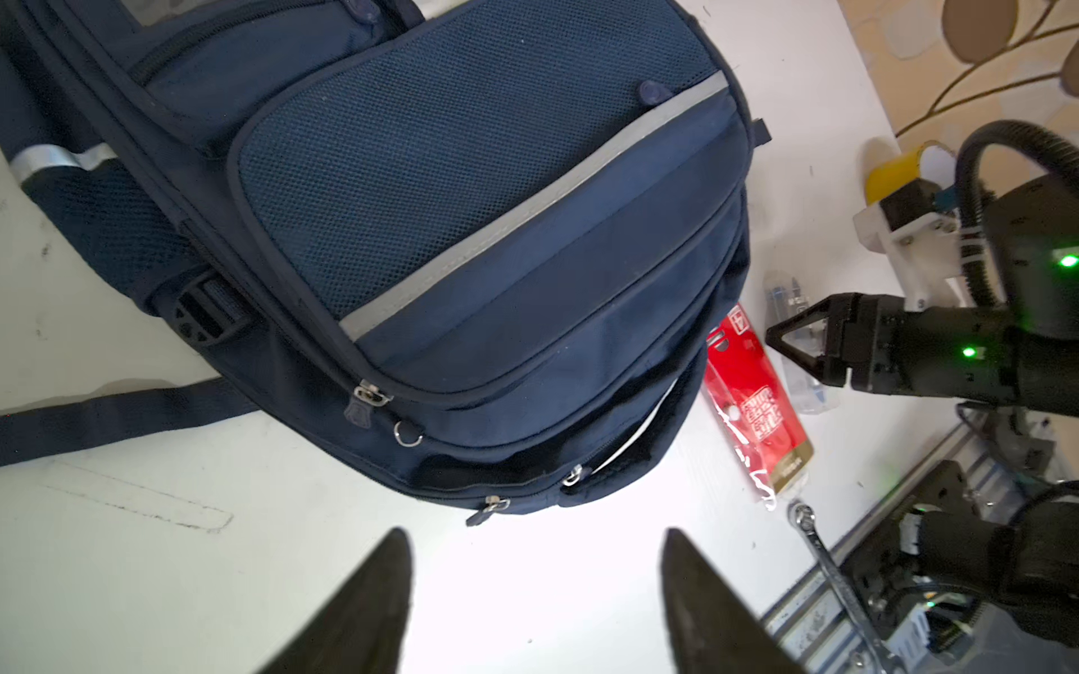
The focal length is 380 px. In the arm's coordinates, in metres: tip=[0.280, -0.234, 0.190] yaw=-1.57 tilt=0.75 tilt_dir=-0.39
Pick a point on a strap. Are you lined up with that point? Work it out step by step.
Strap: at (121, 415)
Going straight down, the gripper lands at: (470, 484)
Error right in the image ~ -0.179 m
Error up in the image ~ 0.034 m
Image right, in the arm's axes = (cos(yaw), sin(yaw)) = (cos(-1.57), sin(-1.57)) = (0.001, -1.000)
Image up, in the arm's axes = (-sin(yaw), cos(yaw)) = (1.000, 0.001)
Move = error right * image right + error up * image up = -0.179 * (0.001, -1.000) + 0.034 * (1.000, 0.001) = (0.034, 0.179) m
New position = tip + move = (0.280, -0.234) + (0.034, 0.179) = (0.314, -0.055) m
Distance to move = sqrt(0.034**2 + 0.179**2) = 0.182 m
Lined up (within 0.02 m)? 0.182 >= 0.02, so no
